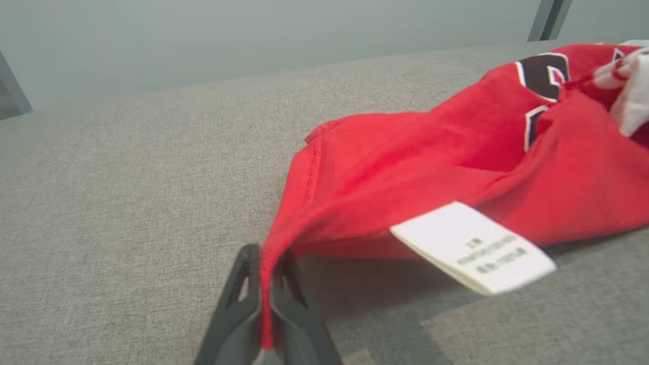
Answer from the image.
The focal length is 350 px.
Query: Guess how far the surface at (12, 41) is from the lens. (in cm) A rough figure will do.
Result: About 54 centimeters.
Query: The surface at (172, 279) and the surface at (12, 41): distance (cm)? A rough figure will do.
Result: Roughly 66 centimeters in a straight line.
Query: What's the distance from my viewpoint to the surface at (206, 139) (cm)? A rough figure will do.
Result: About 26 centimeters from the camera.
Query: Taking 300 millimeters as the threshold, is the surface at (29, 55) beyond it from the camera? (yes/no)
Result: yes
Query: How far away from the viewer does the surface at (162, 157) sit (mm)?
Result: About 244 millimeters.
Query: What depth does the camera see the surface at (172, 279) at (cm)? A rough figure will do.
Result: 16 centimeters from the camera.
